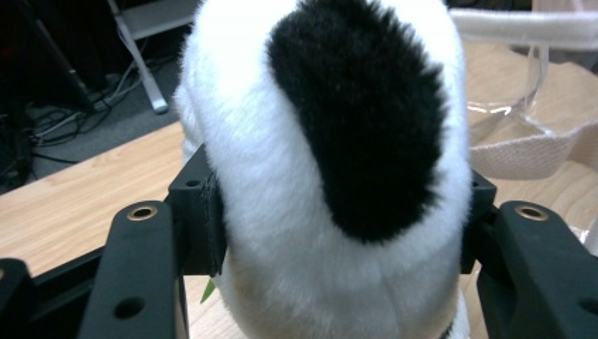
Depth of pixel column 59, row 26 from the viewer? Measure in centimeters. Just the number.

152

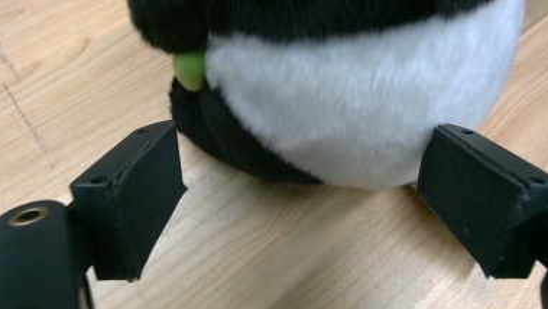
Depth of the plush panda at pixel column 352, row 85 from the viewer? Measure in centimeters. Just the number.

9

